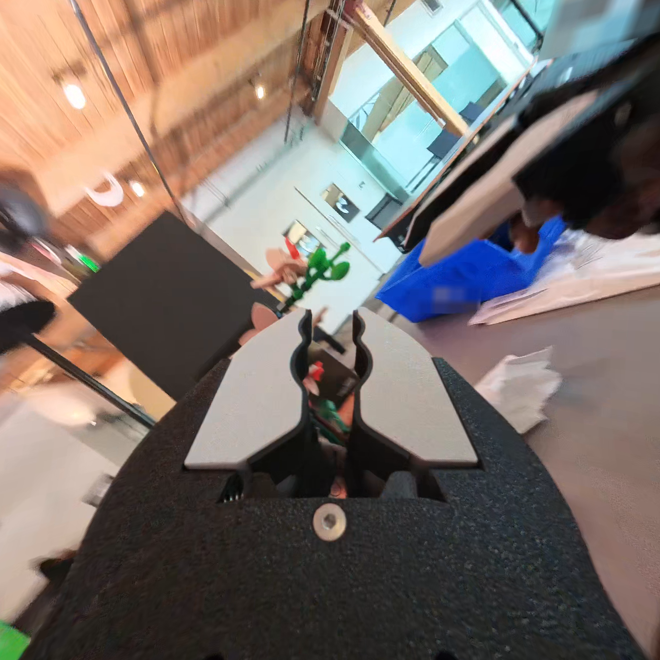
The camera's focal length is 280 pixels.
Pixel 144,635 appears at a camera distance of 0.038 m.
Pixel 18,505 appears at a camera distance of 3.716 m.
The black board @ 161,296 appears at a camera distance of 0.585 m.
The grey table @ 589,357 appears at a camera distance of 0.235 m.
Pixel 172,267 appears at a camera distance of 0.603 m.
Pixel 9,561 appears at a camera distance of 3.631 m.
